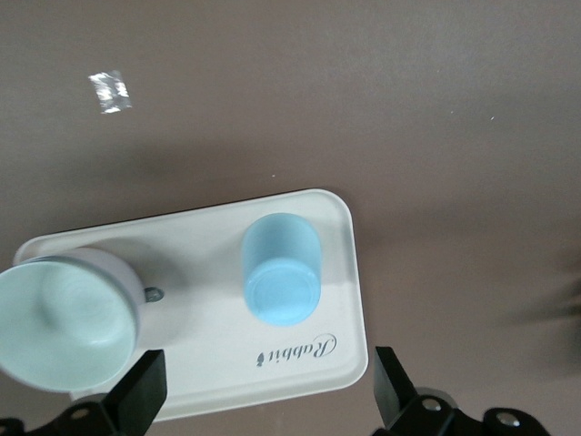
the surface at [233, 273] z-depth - 34.1 centimeters
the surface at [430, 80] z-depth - 30.0 centimeters
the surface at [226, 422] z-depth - 39.4 centimeters
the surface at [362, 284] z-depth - 35.3 centimeters
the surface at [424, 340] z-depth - 37.7 centimeters
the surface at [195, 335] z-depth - 35.8 centimeters
